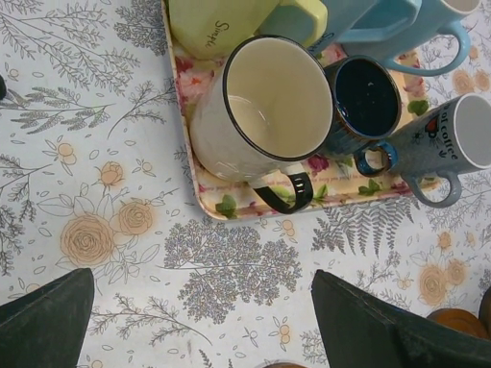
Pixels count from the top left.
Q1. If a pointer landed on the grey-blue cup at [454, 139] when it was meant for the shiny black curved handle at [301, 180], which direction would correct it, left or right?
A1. left

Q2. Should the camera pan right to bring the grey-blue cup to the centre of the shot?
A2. yes

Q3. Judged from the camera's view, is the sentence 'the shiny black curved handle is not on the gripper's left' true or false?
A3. true

